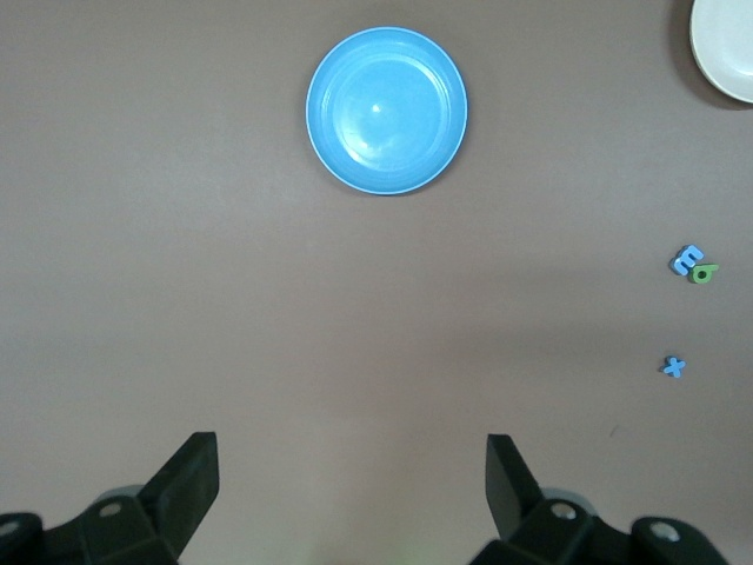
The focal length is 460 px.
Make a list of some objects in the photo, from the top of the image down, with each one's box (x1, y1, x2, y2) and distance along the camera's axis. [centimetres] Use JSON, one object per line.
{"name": "blue plate", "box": [306, 27, 467, 194], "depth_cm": 57.5}
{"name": "blue letter m", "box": [671, 245, 705, 275], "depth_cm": 59.5}
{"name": "green letter", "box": [691, 264, 719, 284], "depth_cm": 60.0}
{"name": "blue plus sign", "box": [662, 357, 686, 378], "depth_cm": 61.7}

